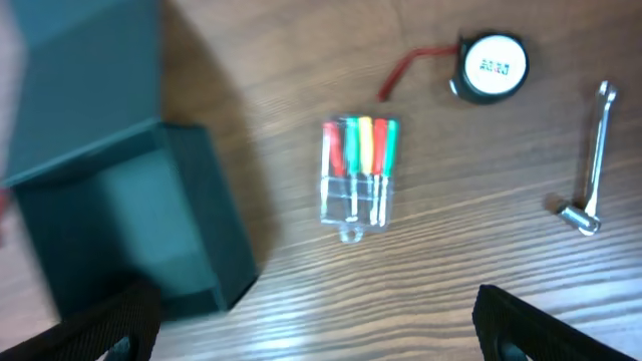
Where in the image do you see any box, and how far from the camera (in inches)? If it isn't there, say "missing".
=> x=119, y=201, 15.2 in
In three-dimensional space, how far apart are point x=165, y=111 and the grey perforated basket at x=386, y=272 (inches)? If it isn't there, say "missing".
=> missing
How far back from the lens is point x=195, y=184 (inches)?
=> 11.8
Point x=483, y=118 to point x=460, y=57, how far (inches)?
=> 2.5
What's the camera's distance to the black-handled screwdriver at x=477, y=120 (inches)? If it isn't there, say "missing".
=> missing
